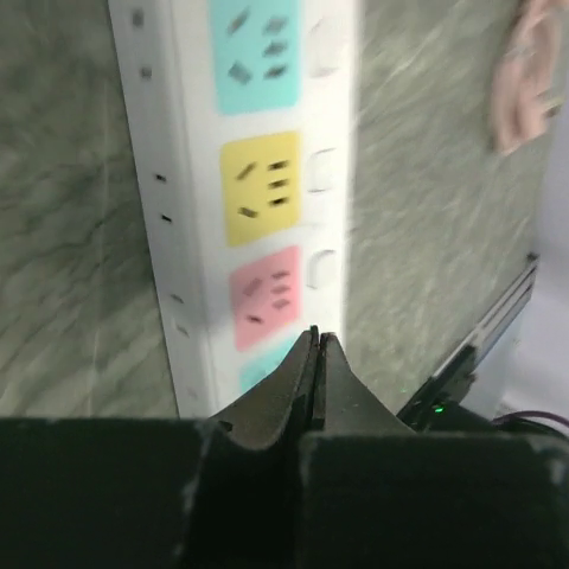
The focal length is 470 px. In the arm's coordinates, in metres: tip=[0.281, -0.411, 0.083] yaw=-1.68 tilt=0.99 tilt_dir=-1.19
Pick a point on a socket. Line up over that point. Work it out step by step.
Socket: pixel (255, 34)
Going straight down, the gripper lands at: (246, 309)
Gap right in the image ≈ 0.010 m
Gap up in the image ≈ 0.088 m
Image right, in the arm's axes = (cos(yaw), sin(yaw)) = (cos(-1.68), sin(-1.68)) = (-0.109, -0.994)
Image up, in the arm's axes = (-sin(yaw), cos(yaw)) = (0.994, -0.109)
Move = gap right × image right + gap up × image up = 0.010 × (-0.109, -0.994) + 0.088 × (0.994, -0.109) = (0.086, -0.020) m
New position = tip + move = (0.281, -0.411) + (0.086, -0.020) = (0.367, -0.431) m
Distance to move = √(0.086² + (-0.020)²) = 0.088 m
Lined up before the move (within 0.02 m)? 0.088 ≥ 0.02, so no
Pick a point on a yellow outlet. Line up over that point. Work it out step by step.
Yellow outlet: pixel (259, 166)
Going straight down, the gripper lands at: (246, 309)
Gap right in the image ≈ 0.009 m
Gap up in the image ≈ 0.049 m
Image right, in the arm's axes = (cos(yaw), sin(yaw)) = (cos(-1.68), sin(-1.68)) = (-0.109, -0.994)
Image up, in the arm's axes = (-sin(yaw), cos(yaw)) = (0.994, -0.109)
Move = gap right × image right + gap up × image up = 0.009 × (-0.109, -0.994) + 0.049 × (0.994, -0.109) = (0.048, -0.014) m
New position = tip + move = (0.281, -0.411) + (0.048, -0.014) = (0.329, -0.425) m
Distance to move = √(0.048² + (-0.014)²) = 0.050 m
Lined up before the move (within 0.02 m)? 0.050 ≥ 0.02, so no
